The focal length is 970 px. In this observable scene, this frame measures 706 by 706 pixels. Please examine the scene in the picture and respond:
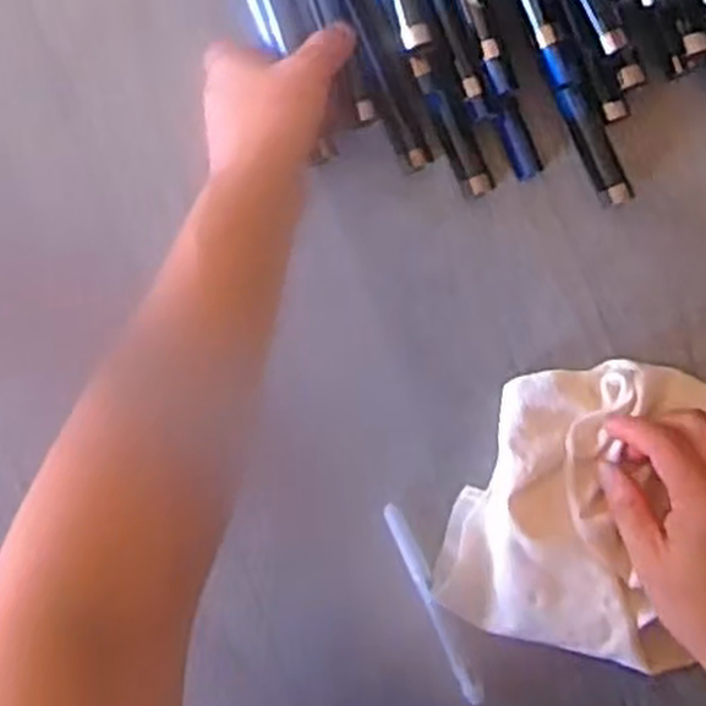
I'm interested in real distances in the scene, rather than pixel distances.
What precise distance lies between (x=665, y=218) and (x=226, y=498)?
0.320 m

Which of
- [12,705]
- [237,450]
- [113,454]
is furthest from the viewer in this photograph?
[237,450]

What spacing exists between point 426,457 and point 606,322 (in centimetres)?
13.3

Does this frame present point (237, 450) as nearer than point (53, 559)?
No

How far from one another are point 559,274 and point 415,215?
3.67 inches

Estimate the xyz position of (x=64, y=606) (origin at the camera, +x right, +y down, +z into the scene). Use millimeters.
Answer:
(-99, 86, 344)

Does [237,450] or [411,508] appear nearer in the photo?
[237,450]

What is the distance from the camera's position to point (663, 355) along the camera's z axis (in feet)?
1.879

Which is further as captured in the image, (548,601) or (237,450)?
(548,601)

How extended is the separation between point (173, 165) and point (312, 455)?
18.9cm

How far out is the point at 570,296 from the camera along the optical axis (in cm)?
57.2

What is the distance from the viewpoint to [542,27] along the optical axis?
1.632ft

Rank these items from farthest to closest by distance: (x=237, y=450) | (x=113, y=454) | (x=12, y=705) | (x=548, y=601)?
(x=548, y=601) → (x=237, y=450) → (x=113, y=454) → (x=12, y=705)

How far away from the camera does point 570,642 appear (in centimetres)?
53.9

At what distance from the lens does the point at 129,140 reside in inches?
22.27

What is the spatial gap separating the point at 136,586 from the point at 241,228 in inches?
6.08

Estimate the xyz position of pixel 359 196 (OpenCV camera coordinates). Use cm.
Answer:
(0.4, -9.1, 55.6)

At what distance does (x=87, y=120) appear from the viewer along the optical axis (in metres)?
0.568

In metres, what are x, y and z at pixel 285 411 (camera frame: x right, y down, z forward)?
(-0.039, 0.033, 0.566)

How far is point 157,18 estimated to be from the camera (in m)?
0.567

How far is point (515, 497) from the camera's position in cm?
53.1

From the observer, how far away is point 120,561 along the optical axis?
36.1 cm

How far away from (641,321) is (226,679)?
31.9 centimetres
